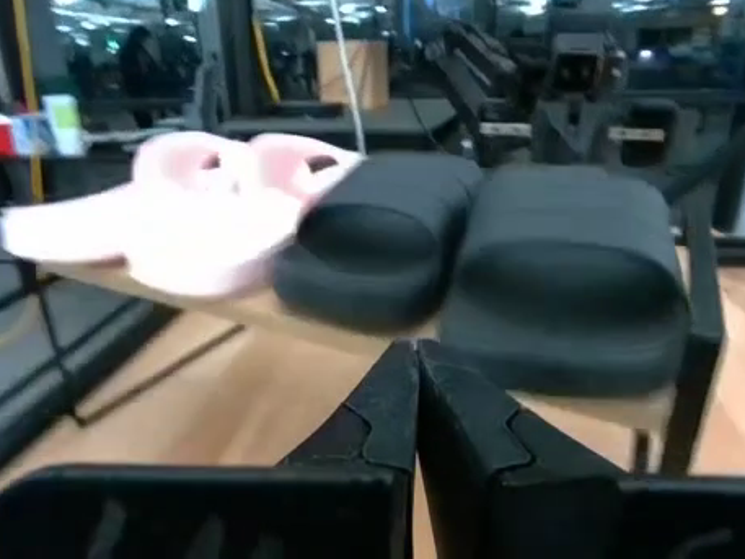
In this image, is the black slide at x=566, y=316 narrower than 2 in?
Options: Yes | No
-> No
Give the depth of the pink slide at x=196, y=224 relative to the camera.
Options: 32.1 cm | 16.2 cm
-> 32.1 cm
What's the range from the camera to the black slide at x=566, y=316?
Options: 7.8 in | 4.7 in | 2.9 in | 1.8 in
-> 7.8 in
